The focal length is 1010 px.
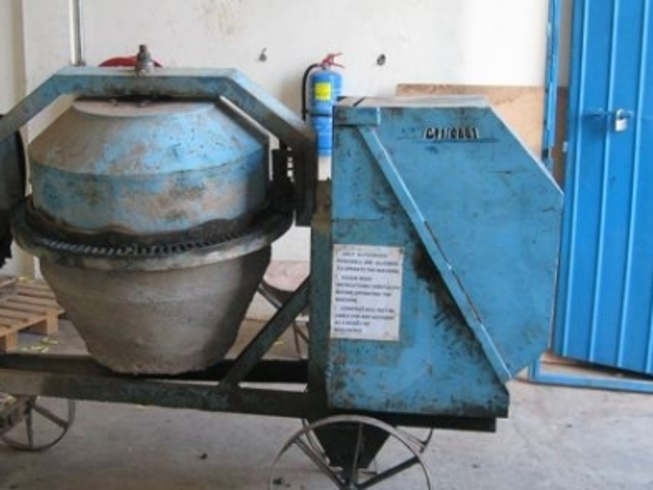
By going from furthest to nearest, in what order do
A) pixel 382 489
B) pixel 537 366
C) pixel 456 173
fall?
pixel 537 366, pixel 382 489, pixel 456 173

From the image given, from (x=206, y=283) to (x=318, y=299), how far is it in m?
0.37

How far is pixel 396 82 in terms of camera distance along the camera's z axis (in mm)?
5261

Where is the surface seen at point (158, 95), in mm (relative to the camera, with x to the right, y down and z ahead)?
(-559, -498, 3347)

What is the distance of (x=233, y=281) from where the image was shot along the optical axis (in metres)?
3.36

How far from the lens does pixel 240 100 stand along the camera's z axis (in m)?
3.26

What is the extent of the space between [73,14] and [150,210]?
285 centimetres

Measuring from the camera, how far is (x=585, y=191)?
187 inches

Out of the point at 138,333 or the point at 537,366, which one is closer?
the point at 138,333

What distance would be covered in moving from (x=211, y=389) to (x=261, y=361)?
0.98 ft

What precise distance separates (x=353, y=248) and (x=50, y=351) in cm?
258

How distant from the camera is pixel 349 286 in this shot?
313 centimetres

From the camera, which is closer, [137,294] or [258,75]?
[137,294]

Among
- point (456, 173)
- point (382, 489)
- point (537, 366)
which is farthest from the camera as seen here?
point (537, 366)

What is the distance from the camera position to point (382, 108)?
9.88 ft

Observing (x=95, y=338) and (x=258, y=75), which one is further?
(x=258, y=75)

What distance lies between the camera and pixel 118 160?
310 cm

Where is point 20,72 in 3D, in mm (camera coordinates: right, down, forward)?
(-1780, -1007, 5821)

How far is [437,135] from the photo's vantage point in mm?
3012

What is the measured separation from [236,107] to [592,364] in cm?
250

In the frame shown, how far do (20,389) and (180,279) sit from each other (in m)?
0.79

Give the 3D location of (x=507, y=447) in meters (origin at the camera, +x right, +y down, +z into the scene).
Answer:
(0.75, 0.84, 4.18)

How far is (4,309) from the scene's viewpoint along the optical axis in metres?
5.33
